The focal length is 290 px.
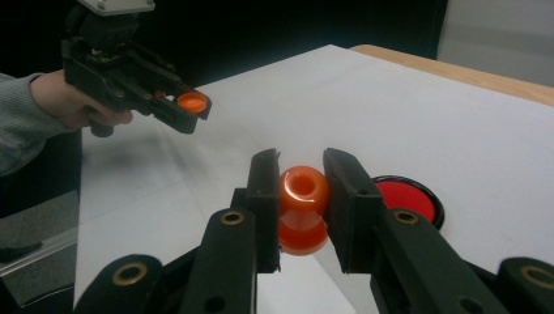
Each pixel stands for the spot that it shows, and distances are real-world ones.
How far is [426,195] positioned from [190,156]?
0.253 m

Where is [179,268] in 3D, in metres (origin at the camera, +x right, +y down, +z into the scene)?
(-0.021, 0.024, 0.061)

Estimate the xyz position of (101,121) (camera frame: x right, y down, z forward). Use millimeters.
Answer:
(-187, -38, 301)

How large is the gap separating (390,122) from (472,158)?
97mm

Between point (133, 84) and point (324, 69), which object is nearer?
point (133, 84)

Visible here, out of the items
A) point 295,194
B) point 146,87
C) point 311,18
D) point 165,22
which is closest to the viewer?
point 295,194

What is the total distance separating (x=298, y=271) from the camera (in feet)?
0.667

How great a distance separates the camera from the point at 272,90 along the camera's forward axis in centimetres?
45.5

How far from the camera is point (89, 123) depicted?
31.2cm

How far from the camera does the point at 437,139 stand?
0.303 m

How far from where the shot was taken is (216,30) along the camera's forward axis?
26.56 inches

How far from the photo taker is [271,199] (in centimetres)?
6.9

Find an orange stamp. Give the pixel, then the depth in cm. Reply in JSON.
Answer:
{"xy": [303, 208], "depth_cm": 8.2}

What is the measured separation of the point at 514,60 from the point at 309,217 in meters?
1.676

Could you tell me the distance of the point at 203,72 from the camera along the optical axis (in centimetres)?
69.3

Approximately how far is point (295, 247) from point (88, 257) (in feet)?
0.754

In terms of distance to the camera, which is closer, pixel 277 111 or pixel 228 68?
pixel 277 111

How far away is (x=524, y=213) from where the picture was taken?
215 millimetres
